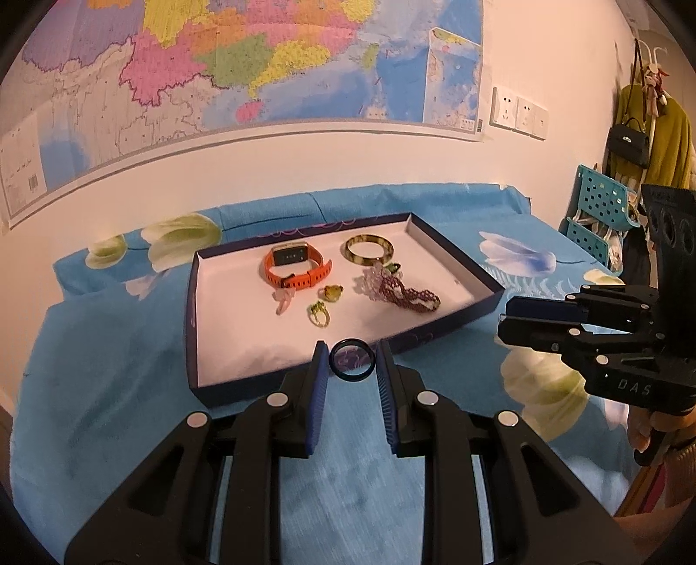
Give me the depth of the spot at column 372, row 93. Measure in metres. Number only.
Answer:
0.328
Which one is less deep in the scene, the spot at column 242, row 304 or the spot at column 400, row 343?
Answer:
spot at column 400, row 343
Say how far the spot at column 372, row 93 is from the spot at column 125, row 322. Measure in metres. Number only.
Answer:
0.444
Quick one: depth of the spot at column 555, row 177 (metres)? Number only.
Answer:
0.613
